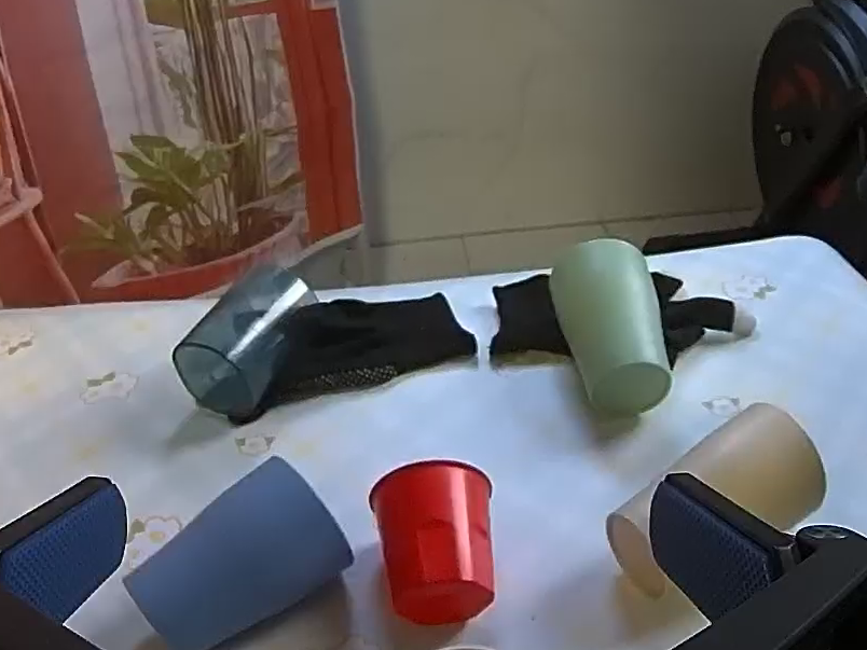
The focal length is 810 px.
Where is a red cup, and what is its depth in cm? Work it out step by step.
Position in the image: (436, 544)
Opposite edges: (380, 545), (492, 540)
Size in the image = √((492 − 380)² + (545 − 540)²) = 112 px
Actual size ≈ 5.4 cm
Distance = focal length × actual size / size in the image = 810 × 5.4 / 112 = 39.1 cm
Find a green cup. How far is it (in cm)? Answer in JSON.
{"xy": [617, 322], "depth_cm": 48.4}
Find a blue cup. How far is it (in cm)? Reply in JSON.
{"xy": [239, 561], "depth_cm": 36.1}
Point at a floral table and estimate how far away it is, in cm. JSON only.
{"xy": [534, 618], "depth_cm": 37.8}
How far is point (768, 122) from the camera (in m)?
1.329
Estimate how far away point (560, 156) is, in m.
1.533
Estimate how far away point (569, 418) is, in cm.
49.6
